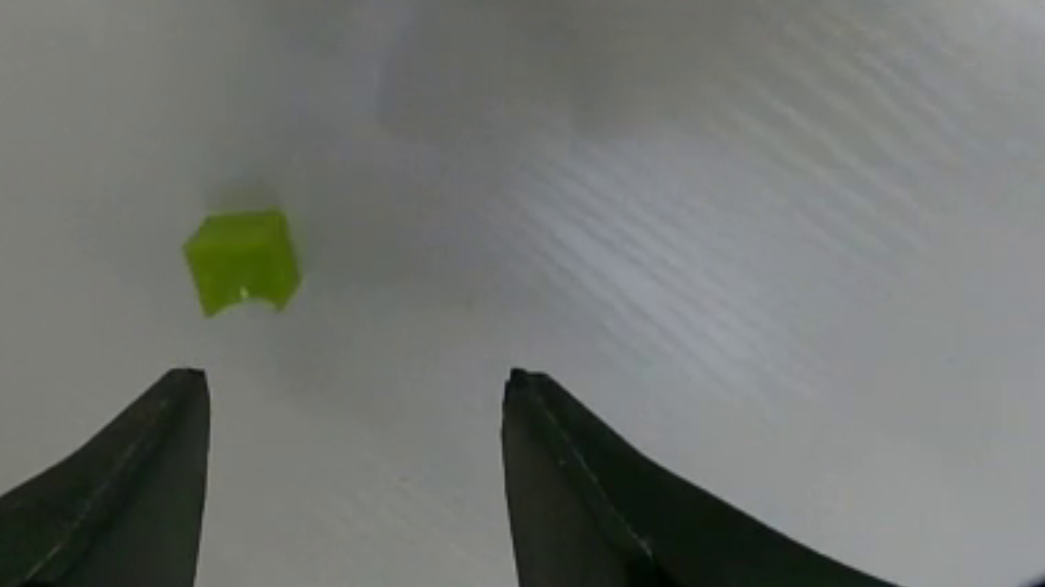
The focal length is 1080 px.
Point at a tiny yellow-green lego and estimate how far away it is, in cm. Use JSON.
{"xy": [238, 263], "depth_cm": 20.0}
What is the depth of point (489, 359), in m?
0.205
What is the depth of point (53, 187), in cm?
21.3
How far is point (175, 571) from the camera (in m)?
0.123
